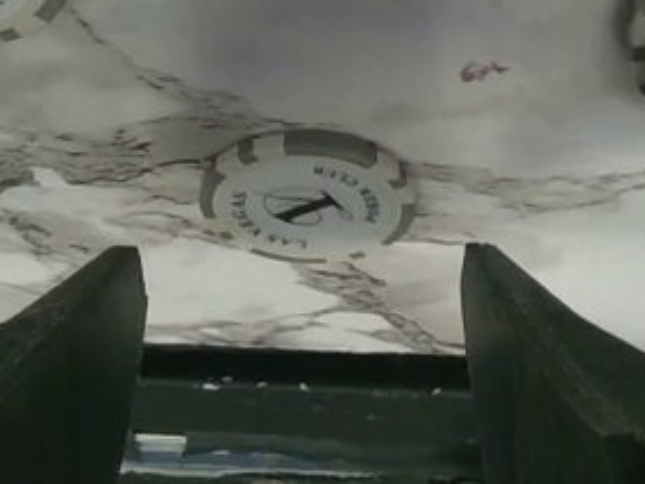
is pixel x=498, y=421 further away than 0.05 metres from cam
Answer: Yes.
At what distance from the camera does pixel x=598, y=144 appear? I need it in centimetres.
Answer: It's about 15.0 centimetres away.
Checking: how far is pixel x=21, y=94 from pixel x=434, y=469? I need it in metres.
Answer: They're about 0.201 metres apart.
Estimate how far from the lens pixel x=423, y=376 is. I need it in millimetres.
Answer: Roughly 247 millimetres from the viewpoint.
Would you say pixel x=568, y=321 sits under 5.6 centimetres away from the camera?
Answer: No.
